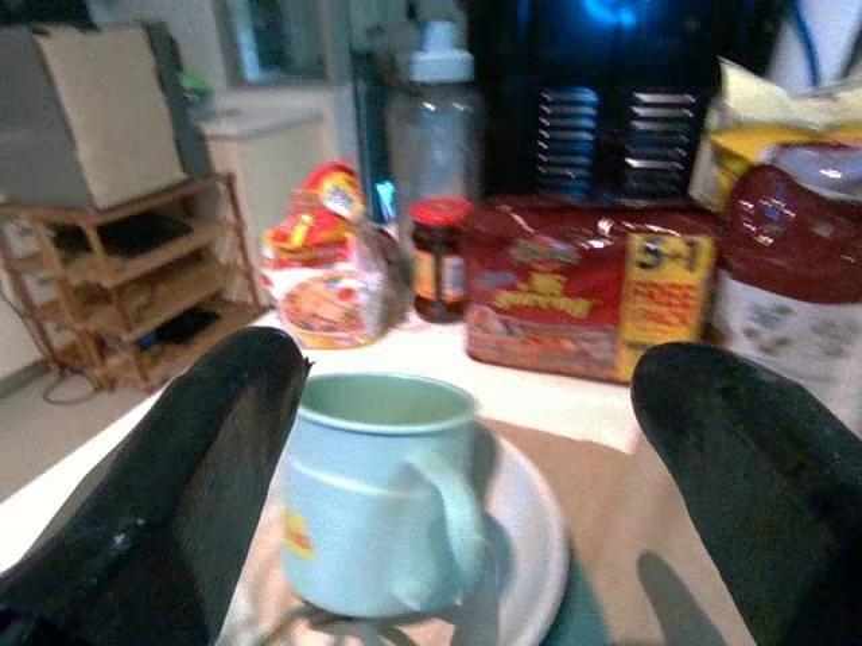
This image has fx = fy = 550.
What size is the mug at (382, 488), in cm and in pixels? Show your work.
Actual size: about 10.0 cm
Edge pixels: (382, 373), (382, 615)
Size in the image = 615 - 373 = 242 px
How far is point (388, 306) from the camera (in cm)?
49.0
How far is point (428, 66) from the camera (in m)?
0.470
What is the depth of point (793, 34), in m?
0.464
